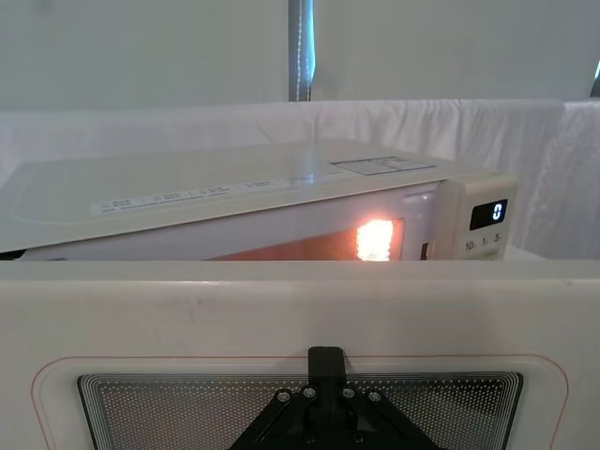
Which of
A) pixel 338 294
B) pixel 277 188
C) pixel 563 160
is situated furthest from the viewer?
pixel 563 160

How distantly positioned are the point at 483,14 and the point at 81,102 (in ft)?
3.499

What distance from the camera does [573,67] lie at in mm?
1312

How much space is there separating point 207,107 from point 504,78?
104.0 cm

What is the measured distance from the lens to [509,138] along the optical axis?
0.882 meters

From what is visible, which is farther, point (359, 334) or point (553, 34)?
point (553, 34)

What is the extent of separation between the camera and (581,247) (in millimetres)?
1224

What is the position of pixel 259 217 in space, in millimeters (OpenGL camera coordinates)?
(-29, 6, -252)

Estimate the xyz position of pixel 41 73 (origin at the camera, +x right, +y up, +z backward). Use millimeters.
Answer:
(-457, 267, -644)

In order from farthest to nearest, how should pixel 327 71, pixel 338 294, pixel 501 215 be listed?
pixel 327 71 > pixel 501 215 > pixel 338 294

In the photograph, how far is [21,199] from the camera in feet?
0.878

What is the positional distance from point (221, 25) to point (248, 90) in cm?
13.6

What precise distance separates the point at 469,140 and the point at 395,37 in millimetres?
345

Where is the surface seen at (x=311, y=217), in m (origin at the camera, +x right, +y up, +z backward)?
(0.007, 0.006, -0.275)

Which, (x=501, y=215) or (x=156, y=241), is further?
(x=501, y=215)

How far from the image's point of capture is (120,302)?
0.532 ft

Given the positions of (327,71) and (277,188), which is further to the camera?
(327,71)

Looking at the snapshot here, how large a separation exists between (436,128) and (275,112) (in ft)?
1.182

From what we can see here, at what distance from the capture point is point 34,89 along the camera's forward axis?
64.6 cm

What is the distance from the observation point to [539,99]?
0.912 meters

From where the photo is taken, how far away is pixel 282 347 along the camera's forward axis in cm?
16.9

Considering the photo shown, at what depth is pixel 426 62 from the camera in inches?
39.82

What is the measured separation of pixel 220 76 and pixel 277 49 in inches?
5.66
